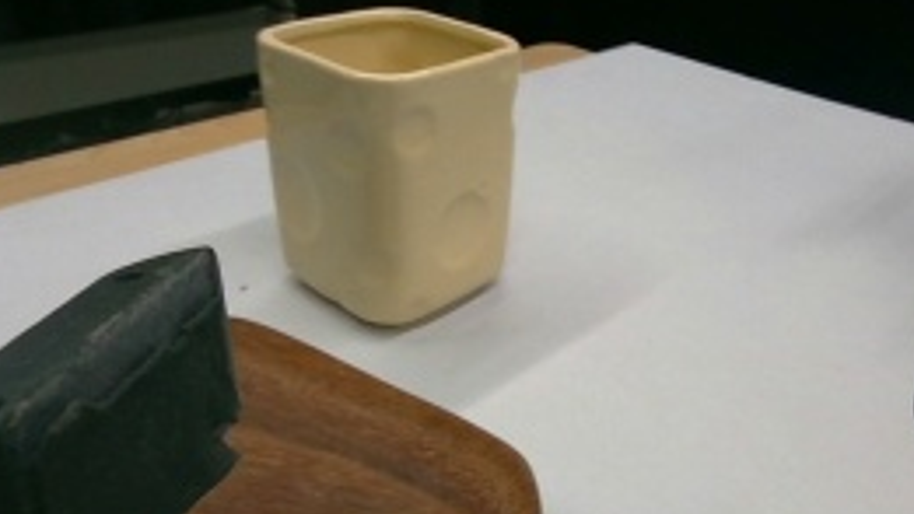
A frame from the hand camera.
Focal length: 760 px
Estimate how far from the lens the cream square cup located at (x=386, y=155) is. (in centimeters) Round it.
27 centimeters.

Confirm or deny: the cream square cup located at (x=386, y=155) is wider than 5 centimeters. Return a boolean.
True

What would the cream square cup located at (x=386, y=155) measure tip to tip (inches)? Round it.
6 inches.

